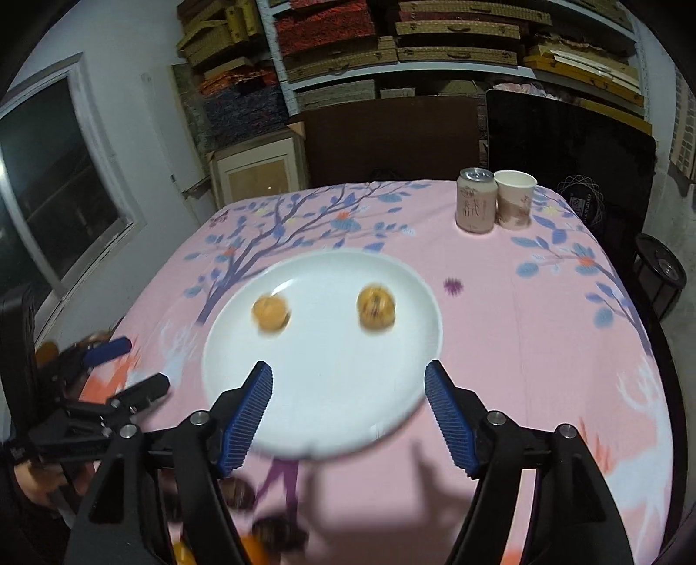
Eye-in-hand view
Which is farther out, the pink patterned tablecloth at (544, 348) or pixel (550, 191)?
Pixel (550, 191).
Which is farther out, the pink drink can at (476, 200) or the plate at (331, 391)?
The pink drink can.
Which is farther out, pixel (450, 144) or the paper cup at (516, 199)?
Pixel (450, 144).
